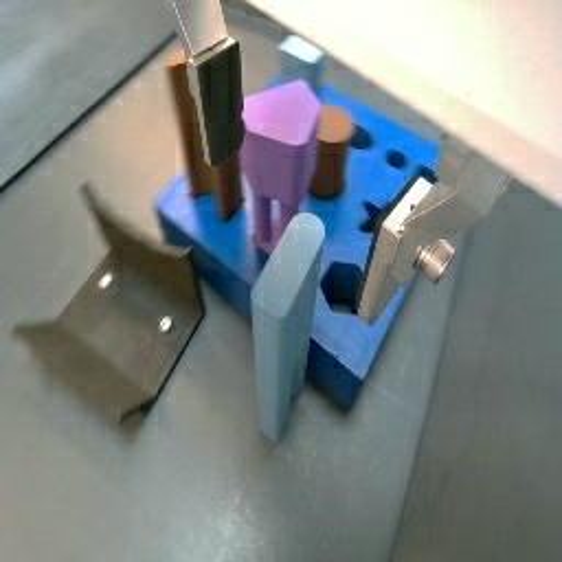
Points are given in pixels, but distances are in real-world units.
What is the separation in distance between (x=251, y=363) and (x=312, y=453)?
79 millimetres

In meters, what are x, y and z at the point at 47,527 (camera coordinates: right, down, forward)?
(-0.169, 0.138, 0.253)

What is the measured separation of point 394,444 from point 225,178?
0.716 ft

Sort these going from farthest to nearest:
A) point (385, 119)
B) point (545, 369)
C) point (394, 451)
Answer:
point (385, 119)
point (394, 451)
point (545, 369)

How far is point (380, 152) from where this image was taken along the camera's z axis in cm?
36.1

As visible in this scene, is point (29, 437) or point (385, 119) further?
point (385, 119)

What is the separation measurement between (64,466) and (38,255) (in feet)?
0.596

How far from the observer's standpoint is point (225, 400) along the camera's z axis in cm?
29.6

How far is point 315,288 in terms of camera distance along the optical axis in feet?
0.663

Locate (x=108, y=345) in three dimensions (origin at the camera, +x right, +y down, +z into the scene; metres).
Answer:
(-0.151, 0.044, 0.310)

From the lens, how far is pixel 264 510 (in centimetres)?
25.9

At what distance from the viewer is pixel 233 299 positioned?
326 mm

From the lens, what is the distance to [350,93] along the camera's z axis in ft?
1.621

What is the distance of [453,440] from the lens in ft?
0.839

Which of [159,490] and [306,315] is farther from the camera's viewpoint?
[159,490]

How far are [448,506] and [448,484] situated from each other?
0.47 inches

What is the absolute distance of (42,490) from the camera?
264mm

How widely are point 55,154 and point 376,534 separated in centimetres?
47.8

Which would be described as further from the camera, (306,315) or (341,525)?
(341,525)

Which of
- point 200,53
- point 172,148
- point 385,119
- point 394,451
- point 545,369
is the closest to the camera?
point 200,53

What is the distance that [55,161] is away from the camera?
1.406 feet

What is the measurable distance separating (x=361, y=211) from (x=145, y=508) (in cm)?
26.2

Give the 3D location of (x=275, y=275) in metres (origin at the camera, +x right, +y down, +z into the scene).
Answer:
(0.000, -0.002, 0.169)
